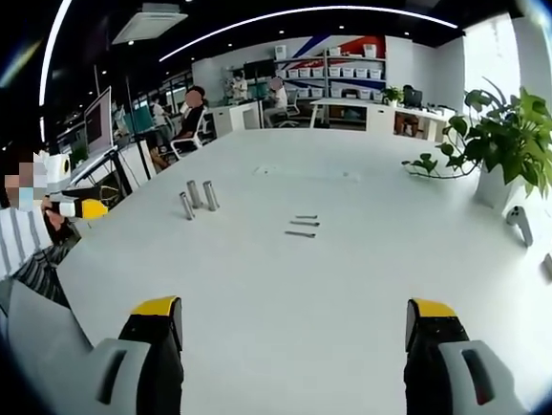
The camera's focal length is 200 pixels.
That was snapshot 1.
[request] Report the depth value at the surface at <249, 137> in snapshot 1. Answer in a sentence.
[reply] The surface at <249, 137> in snapshot 1 sits about 97.9cm away.
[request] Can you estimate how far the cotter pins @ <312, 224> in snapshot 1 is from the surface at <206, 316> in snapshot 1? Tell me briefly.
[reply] Just about 23.4cm.
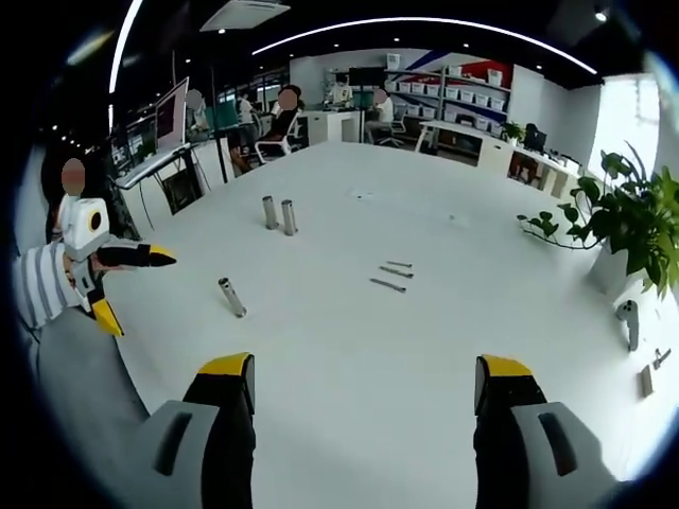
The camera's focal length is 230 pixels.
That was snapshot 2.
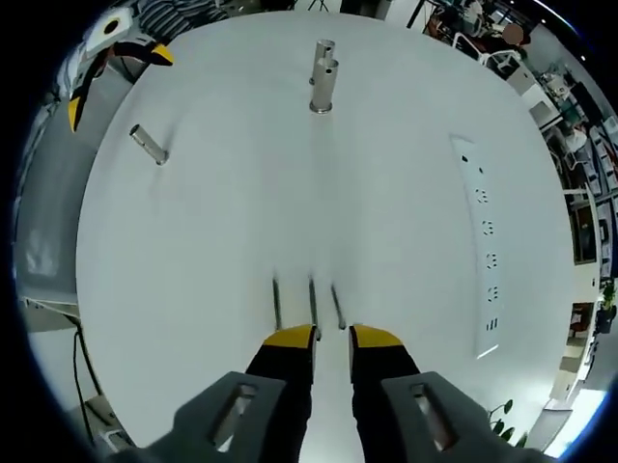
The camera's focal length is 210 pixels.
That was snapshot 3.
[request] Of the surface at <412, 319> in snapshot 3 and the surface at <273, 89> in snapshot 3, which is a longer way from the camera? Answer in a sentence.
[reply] The surface at <273, 89> in snapshot 3 is deeper.
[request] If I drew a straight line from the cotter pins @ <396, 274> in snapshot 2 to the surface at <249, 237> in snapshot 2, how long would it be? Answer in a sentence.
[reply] I get 28.4cm.
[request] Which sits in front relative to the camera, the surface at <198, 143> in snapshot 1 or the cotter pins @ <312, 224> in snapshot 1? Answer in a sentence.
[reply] It looks like the cotter pins @ <312, 224> in snapshot 1 is nearer.
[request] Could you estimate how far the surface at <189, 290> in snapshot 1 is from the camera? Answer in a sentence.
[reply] The surface at <189, 290> in snapshot 1 sits about 26.3cm away.
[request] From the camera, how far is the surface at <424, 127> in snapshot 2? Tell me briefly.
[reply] Roughly 240.2cm from the viewpoint.
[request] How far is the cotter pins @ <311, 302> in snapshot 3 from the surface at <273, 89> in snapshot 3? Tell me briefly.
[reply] Just about 24.1cm.
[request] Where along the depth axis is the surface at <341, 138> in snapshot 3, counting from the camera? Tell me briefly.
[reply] Looks like 19.2cm.
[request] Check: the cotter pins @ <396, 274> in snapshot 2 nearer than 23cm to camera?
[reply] nope
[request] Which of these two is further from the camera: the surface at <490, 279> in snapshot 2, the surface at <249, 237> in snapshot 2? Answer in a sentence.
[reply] The farther one is the surface at <249, 237> in snapshot 2.
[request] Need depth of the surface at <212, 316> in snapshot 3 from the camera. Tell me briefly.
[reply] 15.0cm.
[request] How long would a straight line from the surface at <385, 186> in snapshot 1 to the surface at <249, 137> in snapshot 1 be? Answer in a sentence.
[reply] It's about 73.4cm.
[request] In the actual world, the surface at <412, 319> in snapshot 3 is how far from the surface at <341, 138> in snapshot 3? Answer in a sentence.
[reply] I get 19.1cm.
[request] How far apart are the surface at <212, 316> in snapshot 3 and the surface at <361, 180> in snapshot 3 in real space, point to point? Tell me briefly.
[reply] Somewhere around 18.2cm.
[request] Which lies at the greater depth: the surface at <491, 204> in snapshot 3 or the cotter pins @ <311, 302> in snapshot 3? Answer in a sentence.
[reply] I'd go with the surface at <491, 204> in snapshot 3.
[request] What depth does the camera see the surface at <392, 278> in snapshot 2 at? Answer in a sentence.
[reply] The surface at <392, 278> in snapshot 2 sits about 32.5cm away.
